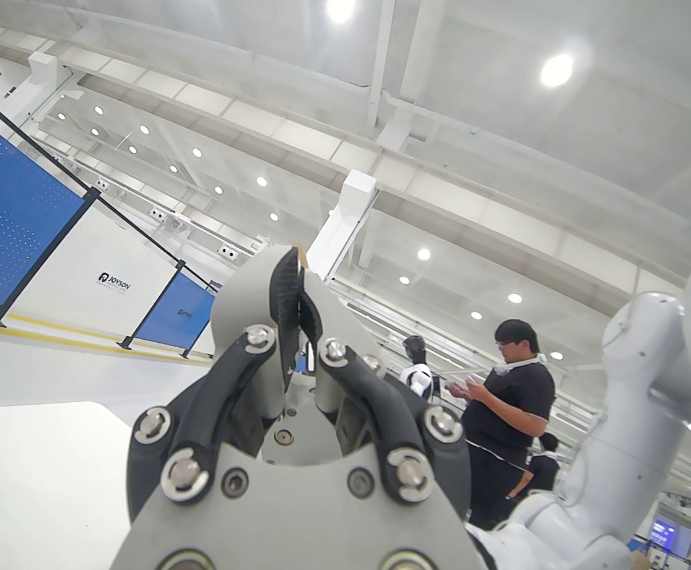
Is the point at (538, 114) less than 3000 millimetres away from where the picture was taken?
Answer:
nope
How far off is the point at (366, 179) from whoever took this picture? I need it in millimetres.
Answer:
around 6918 millimetres
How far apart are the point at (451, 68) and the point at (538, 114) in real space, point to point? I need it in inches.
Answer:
around 80.0 inches
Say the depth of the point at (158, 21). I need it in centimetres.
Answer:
around 725.5 centimetres
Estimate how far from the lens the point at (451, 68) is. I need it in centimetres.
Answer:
around 611.0 centimetres
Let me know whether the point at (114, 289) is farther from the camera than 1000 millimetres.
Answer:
yep
